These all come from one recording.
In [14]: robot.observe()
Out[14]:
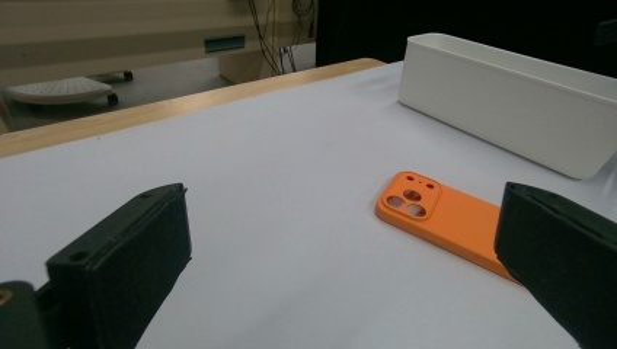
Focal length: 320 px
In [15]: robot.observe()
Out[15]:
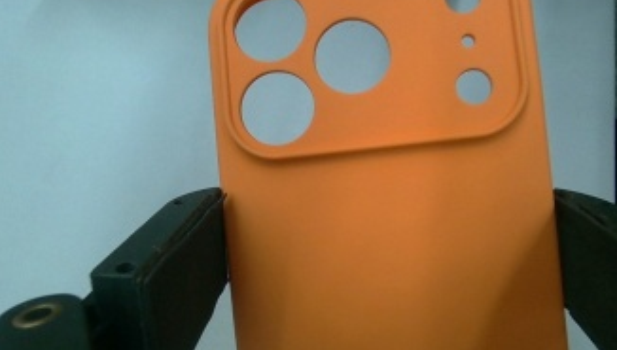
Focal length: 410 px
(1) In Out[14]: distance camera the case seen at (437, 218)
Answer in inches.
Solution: 10.6
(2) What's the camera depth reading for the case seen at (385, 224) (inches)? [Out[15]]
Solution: 3.3
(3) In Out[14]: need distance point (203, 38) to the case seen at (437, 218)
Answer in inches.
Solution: 56.3
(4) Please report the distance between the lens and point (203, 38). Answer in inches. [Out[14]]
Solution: 55.3
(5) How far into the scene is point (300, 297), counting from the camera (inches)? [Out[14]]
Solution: 8.3
